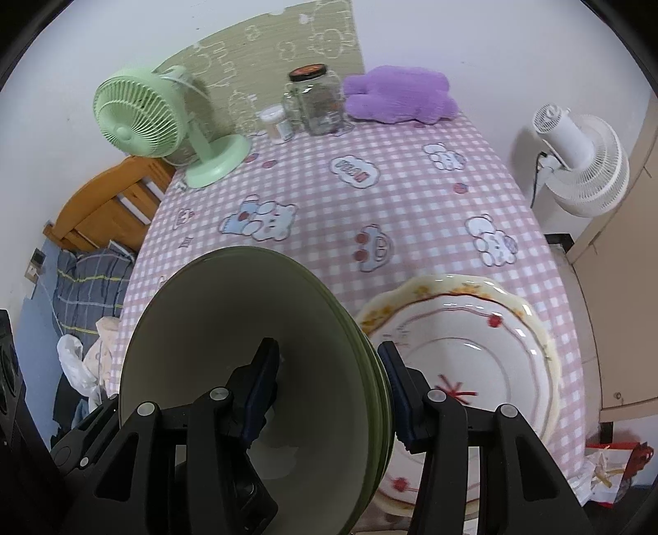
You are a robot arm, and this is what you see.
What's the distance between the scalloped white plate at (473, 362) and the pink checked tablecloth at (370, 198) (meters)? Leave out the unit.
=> 0.254
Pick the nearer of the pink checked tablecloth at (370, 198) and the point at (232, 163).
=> pink checked tablecloth at (370, 198)
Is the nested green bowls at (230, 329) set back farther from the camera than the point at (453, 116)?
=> no
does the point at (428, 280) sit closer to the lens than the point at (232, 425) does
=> no
